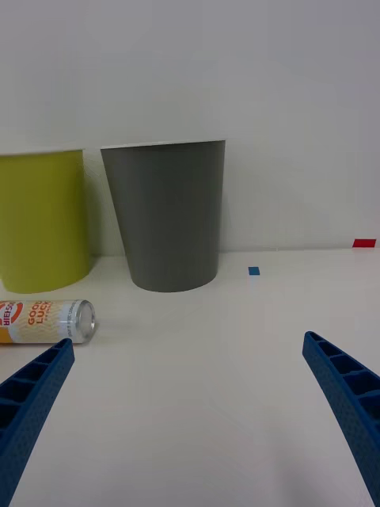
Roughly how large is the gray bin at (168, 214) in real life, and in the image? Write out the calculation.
Physical size ≈ 22.5 cm
Edges: (162, 145), (172, 291)
Size in pixels = √((172 − 162)² + (291 − 145)²) = 146 px
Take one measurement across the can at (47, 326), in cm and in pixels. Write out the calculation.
Physical size ≈ 4.9 cm
Edges: (47, 301), (47, 343)
Size in pixels = 343 − 301 = 42 px
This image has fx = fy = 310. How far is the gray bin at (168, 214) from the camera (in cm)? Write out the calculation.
Distance from the camera = focal length × physical size ÷ size in pixels = 310 × 22.5 ÷ 146 = 47.8 cm
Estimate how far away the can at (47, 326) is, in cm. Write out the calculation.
Distance from the camera = focal length × physical size ÷ size in pixels = 310 × 4.9 ÷ 42 = 36.2 cm
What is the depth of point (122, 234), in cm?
50.8
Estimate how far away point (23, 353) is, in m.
0.372
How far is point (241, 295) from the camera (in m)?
0.480
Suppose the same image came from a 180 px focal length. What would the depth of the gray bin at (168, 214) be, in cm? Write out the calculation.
Distance from the camera = focal length × physical size ÷ size in pixels = 180 × 22.5 ÷ 146 = 27.7 cm
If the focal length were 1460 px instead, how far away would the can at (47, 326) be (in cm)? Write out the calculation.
Distance from the camera = focal length × physical size ÷ size in pixels = 1460 × 4.9 ÷ 42 = 170.3 cm
